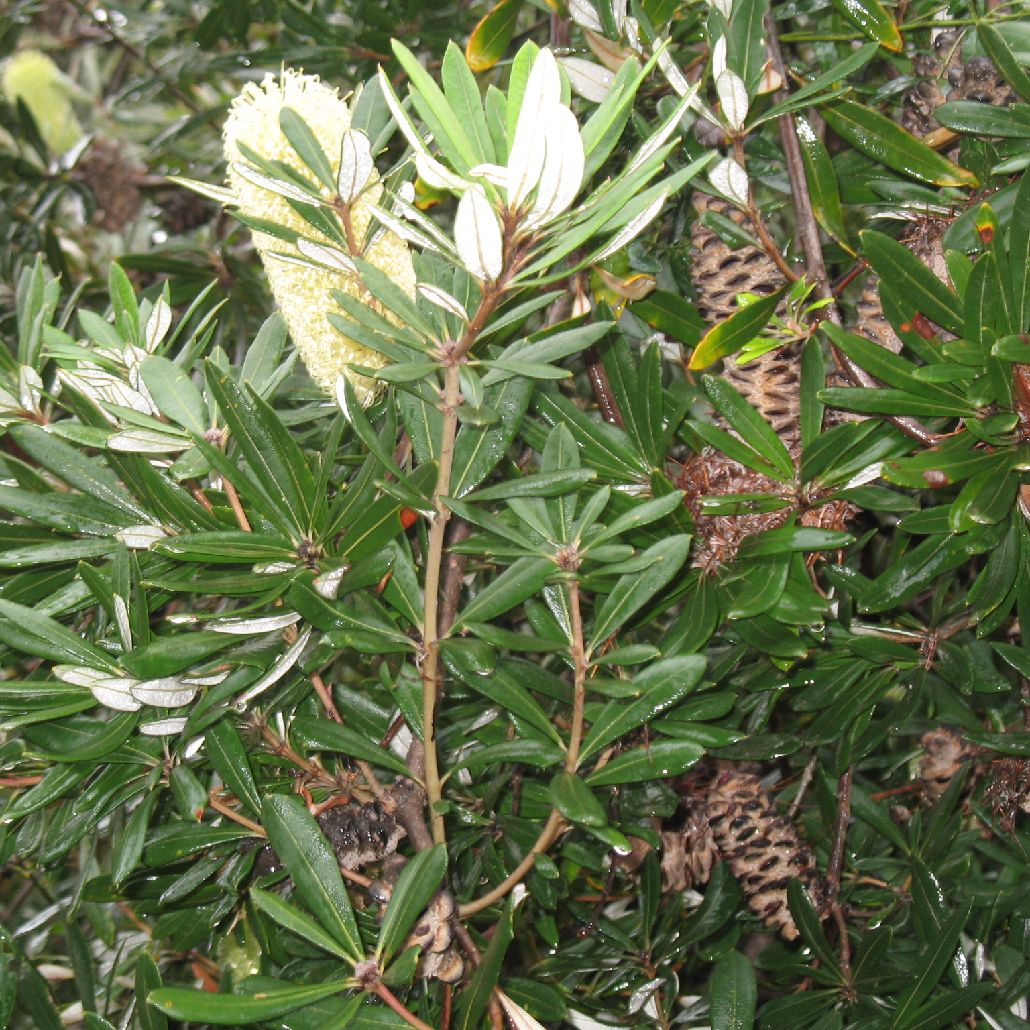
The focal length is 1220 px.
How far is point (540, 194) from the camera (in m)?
0.36
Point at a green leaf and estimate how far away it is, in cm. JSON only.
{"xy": [310, 868], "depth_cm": 42.9}
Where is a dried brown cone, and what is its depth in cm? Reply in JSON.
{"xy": [762, 849], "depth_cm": 56.7}
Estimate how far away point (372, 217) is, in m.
0.43
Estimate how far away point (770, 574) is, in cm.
44.4
